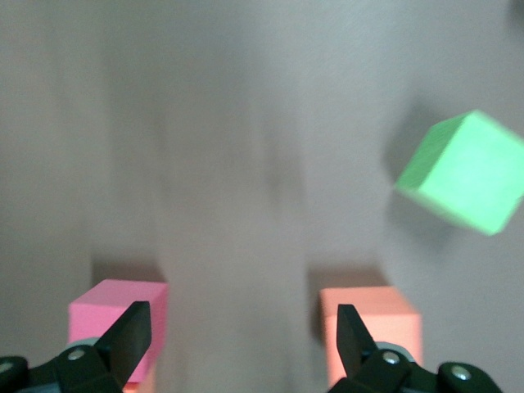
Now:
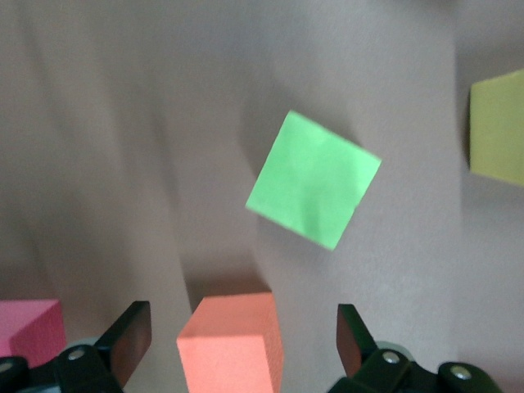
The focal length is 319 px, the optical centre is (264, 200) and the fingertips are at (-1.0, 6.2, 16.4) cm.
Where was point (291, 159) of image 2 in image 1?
[469, 151]
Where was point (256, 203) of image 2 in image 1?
[432, 188]
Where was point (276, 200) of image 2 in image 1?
[451, 186]
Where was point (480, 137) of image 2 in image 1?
out of view
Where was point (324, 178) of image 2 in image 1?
[494, 171]
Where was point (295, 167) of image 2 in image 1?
[471, 159]
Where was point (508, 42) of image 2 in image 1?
out of view
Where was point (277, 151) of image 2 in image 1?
[457, 144]
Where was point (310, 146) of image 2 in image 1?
[487, 141]
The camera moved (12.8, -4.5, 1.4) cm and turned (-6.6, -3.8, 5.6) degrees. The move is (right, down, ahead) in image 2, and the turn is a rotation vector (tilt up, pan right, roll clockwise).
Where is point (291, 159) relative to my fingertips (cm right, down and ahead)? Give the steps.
Same point in image 1: (469, 151)
Lens distortion: small
Without the rotation = (469, 151) rotated by (6.6, 3.8, -5.6) degrees = (499, 87)
Parallax in x = 499 - 291 = 208 px
Pixels from centre = 499 - 264 = 235 px
Depth = (focal length * move right - pixels from centre * move ahead) / parallax = (319 * 12.8 - 235 * 1.4) / 208 = (4083.2 - 329) / 208 = 3754.2 / 208 = 18.0 cm
Right of the camera = (x - centre x) * depth / focal length = (291 - 264) * 18.0 / 319 = 1.5 cm
Down from the camera = (y - centre y) * depth / focal length = (159 - 200) * 18.0 / 319 = -2.3 cm
From the fingertips = (right, down, depth) - fingertips = (1.5, -2.3, 18.0) - (-1.0, 6.2, 16.4) = (2.5, -8.5, 1.6) cm
Is that point where the fingertips would close? no
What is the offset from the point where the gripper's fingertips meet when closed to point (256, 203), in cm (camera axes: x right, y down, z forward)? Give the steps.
Same point in image 1: (432, 188)
Lens distortion: small
Without the rotation = (432, 188) rotated by (6.6, 3.8, -5.6) degrees = (459, 131)
Parallax in x = 459 - 256 = 203 px
Pixels from centre = 459 - 264 = 195 px
Depth = (focal length * move right - pixels from centre * move ahead) / parallax = (319 * 12.8 - 195 * 1.4) / 203 = (4083.2 - 273) / 203 = 3810.2 / 203 = 18.8 cm
Right of the camera = (x - centre x) * depth / focal length = (256 - 264) * 18.8 / 319 = -0.5 cm
Down from the camera = (y - centre y) * depth / focal length = (203 - 200) * 18.8 / 319 = 0.2 cm
From the fingertips = (right, down, depth) - fingertips = (-0.5, 0.2, 18.8) - (-1.0, 6.2, 16.4) = (0.5, -6.0, 2.4) cm
Is that point where the fingertips would close? no
